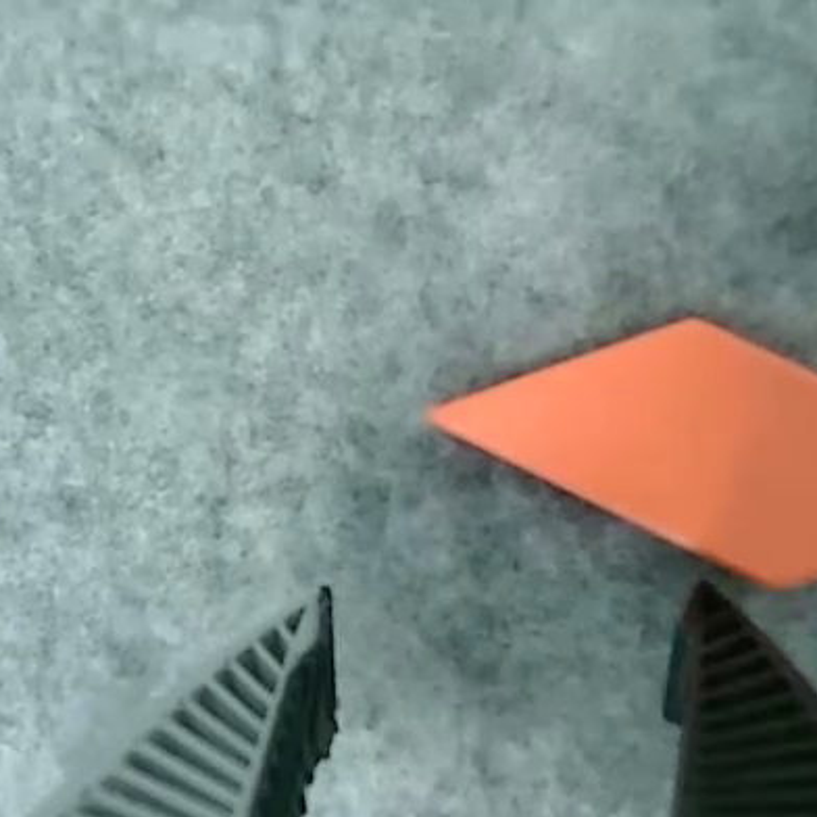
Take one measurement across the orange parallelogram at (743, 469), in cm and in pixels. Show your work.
True size ≈ 2.5 cm
Edge pixels: (705, 554), (794, 361)
Apparent size = sqrt((794 - 705)^2 + (554 - 361)^2) = 213 px
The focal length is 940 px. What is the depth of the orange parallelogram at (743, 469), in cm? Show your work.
Distance = focal length * true size / apparent size = 940 * 2.5 / 213 = 11.0 cm
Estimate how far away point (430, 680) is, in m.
0.129
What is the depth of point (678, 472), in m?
0.115
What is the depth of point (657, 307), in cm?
11.9
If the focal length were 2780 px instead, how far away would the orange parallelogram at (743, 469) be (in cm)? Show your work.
Distance = focal length * true size / apparent size = 2780 * 2.5 / 213 = 32.6 cm
